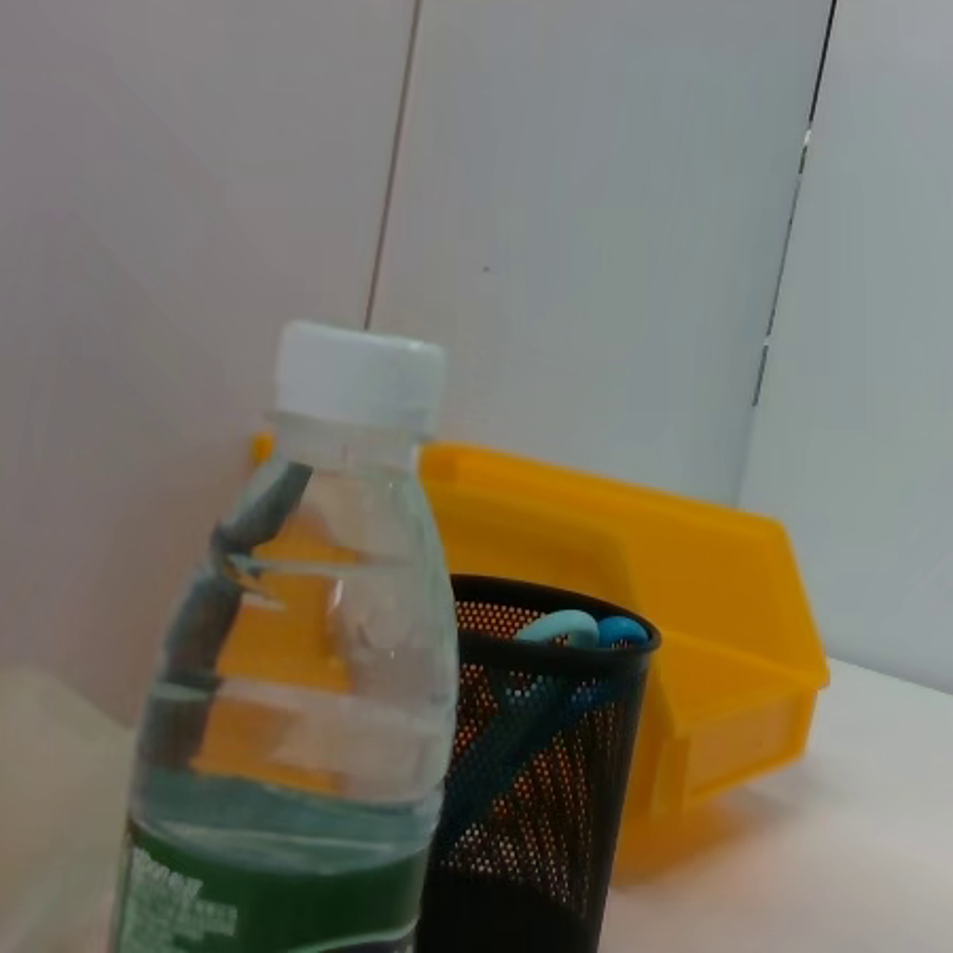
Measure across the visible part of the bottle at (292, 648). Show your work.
True size ≈ 5.4 cm
Edge pixels: (168, 631), (455, 672)
Size in pixels = √((455 − 168)² + (672 − 631)²) = 290 px
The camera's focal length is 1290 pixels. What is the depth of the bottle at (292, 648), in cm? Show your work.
Distance = focal length × true size / size in pixels = 1290 × 5.4 / 290 = 24.0 cm
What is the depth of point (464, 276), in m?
0.630
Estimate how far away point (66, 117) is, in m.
0.440
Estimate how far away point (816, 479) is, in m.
0.898
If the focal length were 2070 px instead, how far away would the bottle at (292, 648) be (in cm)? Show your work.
Distance = focal length × true size / size in pixels = 2070 × 5.4 / 290 = 38.5 cm
